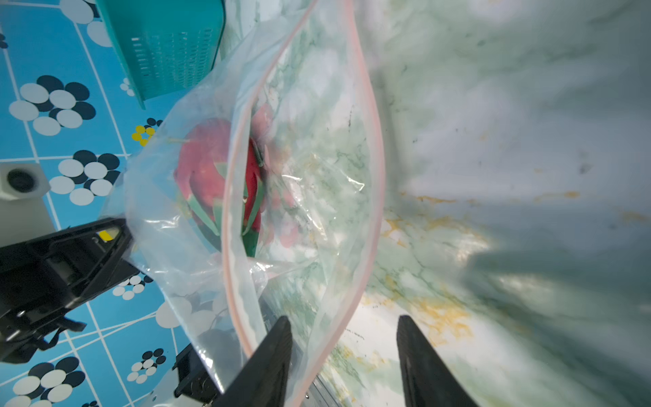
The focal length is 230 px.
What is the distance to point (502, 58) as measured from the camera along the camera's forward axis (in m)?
0.072

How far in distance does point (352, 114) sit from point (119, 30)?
0.237 m

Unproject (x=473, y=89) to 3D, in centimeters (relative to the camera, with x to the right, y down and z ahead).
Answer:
(4.7, -3.6, 8.0)

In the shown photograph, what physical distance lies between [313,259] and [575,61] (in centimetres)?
19.0

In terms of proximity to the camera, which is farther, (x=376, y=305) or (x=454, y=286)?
(x=376, y=305)

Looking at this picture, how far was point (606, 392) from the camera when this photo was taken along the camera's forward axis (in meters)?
0.070

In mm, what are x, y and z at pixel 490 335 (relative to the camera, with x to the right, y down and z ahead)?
(63, 53, 95)

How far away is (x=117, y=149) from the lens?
51.8 cm

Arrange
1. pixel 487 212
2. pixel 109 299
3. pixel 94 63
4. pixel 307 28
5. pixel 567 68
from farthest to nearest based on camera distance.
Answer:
pixel 109 299 > pixel 94 63 > pixel 307 28 > pixel 487 212 > pixel 567 68

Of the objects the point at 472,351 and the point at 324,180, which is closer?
the point at 472,351

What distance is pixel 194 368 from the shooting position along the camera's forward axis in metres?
0.355

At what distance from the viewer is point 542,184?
7.1cm

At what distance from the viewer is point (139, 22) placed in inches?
8.17

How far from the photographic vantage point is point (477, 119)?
81mm

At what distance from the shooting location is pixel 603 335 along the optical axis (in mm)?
68

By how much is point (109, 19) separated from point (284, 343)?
0.272m

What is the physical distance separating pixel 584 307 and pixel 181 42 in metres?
0.377
